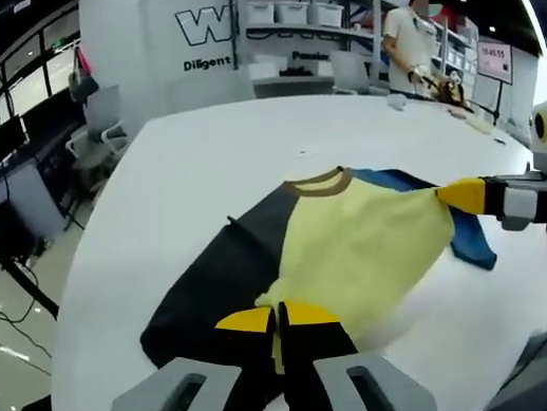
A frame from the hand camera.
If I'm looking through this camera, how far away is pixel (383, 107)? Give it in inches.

35.0 in

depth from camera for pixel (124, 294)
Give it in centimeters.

22.8 cm

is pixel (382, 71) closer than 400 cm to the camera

Yep

